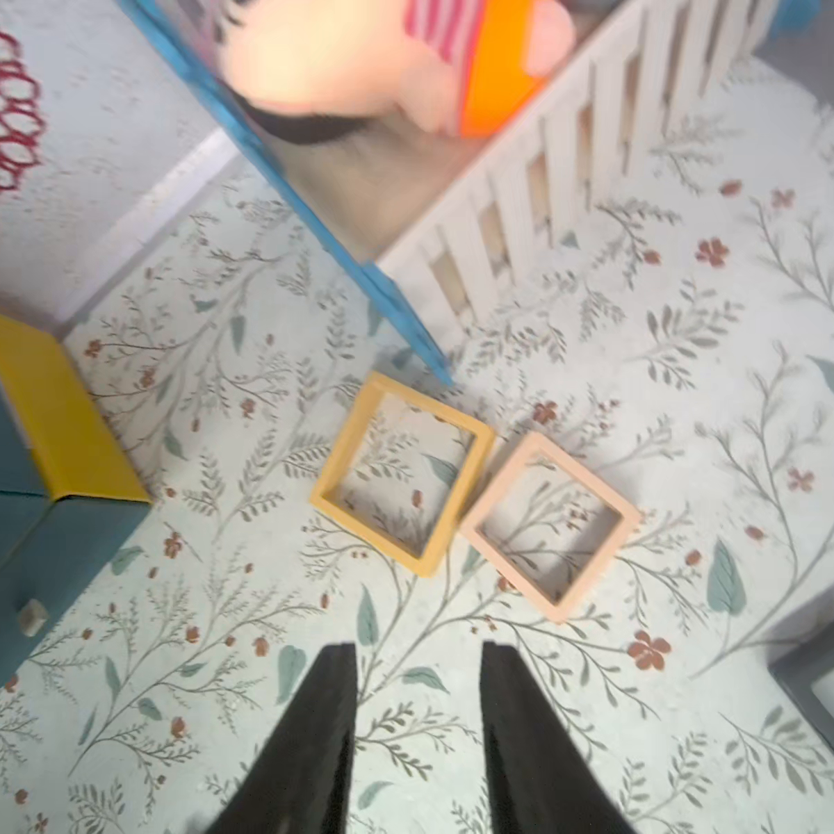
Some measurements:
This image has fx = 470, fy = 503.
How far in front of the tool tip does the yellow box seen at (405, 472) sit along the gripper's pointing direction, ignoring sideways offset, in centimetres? 19 centimetres
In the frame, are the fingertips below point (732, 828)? no
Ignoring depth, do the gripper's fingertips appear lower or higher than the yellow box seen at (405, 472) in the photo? lower
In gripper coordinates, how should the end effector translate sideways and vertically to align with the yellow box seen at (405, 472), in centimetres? left: 1 centimetre, down: 8 centimetres
